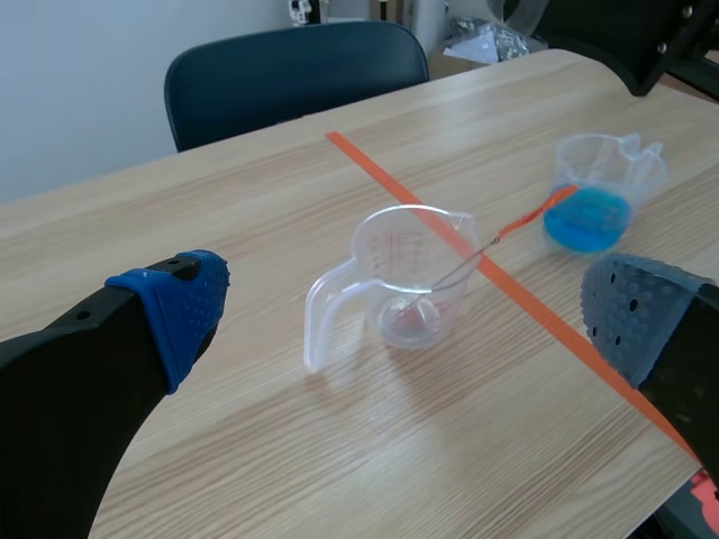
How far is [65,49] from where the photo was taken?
106.1cm

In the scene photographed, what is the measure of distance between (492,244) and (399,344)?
16.8 cm

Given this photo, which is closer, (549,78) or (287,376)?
(287,376)

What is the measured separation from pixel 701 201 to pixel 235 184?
538 millimetres

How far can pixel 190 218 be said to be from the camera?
0.482m

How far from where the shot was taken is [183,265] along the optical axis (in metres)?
0.098

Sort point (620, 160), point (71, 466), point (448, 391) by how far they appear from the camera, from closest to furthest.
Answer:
point (71, 466) → point (448, 391) → point (620, 160)

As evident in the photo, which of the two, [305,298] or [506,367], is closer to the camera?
[506,367]

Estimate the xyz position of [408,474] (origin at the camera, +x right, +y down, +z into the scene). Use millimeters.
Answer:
(30, 130, 289)

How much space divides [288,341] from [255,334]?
0.030 metres

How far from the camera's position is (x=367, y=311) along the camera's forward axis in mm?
336

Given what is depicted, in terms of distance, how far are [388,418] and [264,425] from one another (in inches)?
3.48

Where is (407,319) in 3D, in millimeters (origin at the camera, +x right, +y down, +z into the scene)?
(31, 30, 315)

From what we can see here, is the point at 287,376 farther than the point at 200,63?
No

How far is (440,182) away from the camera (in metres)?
0.525

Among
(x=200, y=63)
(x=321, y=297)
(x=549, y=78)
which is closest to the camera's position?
(x=321, y=297)

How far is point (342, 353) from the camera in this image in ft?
1.171

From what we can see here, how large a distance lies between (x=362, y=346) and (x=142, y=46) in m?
1.242

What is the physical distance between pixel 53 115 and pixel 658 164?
1299 mm

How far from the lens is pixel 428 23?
6.932 feet

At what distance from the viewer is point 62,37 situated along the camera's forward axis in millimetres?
1043

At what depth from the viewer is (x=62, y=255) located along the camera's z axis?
44.3 centimetres

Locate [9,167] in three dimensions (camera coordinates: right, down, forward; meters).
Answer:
(-0.867, -0.269, 1.071)
